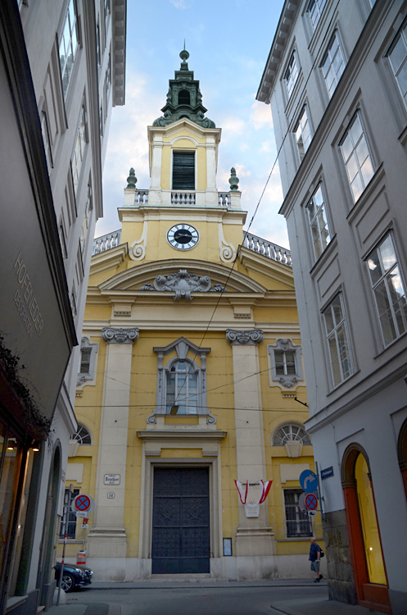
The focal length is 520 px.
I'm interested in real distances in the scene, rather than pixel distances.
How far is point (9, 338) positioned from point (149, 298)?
17147mm

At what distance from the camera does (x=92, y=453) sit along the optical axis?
68.1ft

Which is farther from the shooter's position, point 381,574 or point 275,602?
point 275,602

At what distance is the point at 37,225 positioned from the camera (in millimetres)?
6727

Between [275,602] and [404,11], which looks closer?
[404,11]

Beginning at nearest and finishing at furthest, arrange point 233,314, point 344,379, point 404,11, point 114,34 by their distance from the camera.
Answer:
point 404,11 → point 344,379 → point 114,34 → point 233,314

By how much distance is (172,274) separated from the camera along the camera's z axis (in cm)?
2428

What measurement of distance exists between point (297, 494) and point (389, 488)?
1186 centimetres

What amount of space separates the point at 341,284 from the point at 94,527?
43.9ft

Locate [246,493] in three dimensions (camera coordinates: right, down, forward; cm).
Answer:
(169, 722, 2008)

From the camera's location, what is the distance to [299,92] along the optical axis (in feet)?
53.5

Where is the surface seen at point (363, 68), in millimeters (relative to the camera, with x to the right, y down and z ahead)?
(3621, -5413, 11703)

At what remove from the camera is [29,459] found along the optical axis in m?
9.82

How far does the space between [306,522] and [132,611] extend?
35.3 ft

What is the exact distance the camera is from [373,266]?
11.0 metres

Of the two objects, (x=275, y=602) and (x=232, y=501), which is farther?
(x=232, y=501)

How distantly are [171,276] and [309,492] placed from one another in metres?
13.7

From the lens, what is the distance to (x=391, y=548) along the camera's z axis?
9375mm

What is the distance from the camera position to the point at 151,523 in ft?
66.1

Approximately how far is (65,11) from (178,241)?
16.5 metres

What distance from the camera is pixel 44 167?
6684 mm

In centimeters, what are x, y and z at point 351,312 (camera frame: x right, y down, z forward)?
(335, 12, 1167)

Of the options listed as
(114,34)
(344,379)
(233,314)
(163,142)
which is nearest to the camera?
(344,379)
